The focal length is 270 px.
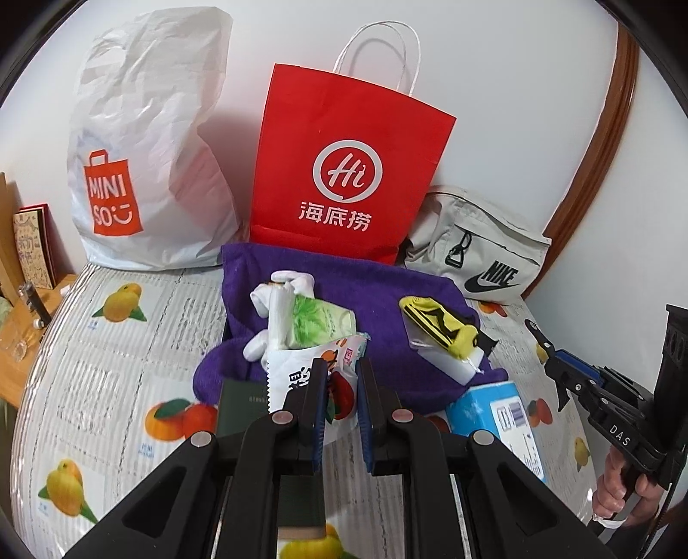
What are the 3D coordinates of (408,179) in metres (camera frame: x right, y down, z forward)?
(0.089, -0.154, 0.310)

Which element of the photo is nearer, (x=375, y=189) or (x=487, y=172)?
(x=375, y=189)

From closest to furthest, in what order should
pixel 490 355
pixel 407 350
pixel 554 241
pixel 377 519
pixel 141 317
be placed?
pixel 377 519
pixel 141 317
pixel 407 350
pixel 490 355
pixel 554 241

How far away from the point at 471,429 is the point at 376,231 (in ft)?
0.93

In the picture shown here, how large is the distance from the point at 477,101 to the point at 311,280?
433 mm

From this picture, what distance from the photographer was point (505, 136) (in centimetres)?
37.3

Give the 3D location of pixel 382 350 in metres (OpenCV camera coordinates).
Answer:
(0.054, 0.064, 0.323)

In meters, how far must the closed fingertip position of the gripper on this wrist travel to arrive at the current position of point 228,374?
0.14

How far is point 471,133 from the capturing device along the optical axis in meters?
0.37

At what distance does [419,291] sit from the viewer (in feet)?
1.36

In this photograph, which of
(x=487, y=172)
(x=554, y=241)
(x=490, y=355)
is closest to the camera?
(x=490, y=355)

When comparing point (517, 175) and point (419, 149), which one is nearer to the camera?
point (419, 149)

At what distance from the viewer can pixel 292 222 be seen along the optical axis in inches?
13.60

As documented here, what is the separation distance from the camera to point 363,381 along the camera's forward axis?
9.8 cm

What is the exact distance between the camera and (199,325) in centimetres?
27.3

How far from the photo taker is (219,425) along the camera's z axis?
159 millimetres

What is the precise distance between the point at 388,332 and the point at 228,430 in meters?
0.24

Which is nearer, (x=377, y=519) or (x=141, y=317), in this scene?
(x=377, y=519)

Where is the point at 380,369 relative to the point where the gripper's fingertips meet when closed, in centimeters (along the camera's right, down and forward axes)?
(4.8, 4.8, 17.1)

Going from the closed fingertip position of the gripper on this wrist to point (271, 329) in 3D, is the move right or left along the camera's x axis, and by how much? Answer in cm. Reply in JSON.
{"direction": "left", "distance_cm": 6.1}

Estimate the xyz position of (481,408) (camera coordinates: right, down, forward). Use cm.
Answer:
(14.8, 11.5, 23.0)

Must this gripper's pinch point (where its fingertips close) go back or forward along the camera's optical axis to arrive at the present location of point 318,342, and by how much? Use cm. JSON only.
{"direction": "forward", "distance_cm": 12.5}

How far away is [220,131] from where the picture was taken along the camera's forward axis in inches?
12.63

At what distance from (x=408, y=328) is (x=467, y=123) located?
0.38 meters

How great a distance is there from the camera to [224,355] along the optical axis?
0.22m

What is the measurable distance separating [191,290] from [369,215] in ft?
0.83

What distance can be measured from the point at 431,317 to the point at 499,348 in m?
0.19
